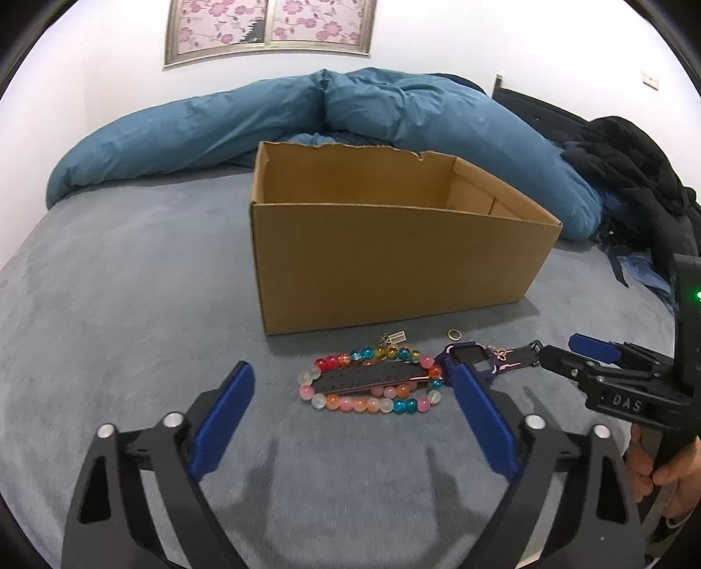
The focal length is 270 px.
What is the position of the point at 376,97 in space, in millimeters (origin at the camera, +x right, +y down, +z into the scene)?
(49, -381, 416)

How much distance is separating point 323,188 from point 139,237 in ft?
0.923

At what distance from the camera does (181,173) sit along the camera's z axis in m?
0.521

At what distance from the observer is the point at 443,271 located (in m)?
0.211

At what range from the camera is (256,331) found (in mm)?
214

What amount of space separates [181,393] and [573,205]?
67.5cm

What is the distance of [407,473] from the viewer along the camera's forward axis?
14.1 centimetres

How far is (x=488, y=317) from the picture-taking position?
261 mm

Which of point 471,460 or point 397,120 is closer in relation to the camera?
point 471,460

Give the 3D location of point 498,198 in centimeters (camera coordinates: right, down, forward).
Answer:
(19.5, -12.9, 30.2)

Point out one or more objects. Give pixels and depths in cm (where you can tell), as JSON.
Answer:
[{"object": "bead bracelet", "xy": [373, 405]}, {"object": "rumpled blue duvet", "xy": [394, 114], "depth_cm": 41.3}, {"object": "grey bed", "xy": [108, 296]}, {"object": "cardboard box", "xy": [386, 272], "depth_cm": 19.5}]

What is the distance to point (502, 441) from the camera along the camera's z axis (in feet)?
0.204

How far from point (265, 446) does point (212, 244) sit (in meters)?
0.253

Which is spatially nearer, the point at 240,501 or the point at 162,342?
the point at 240,501

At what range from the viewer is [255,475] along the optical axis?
129mm

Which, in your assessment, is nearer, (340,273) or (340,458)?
(340,458)

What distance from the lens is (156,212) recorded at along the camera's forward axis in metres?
0.362

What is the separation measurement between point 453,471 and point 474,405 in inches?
3.82
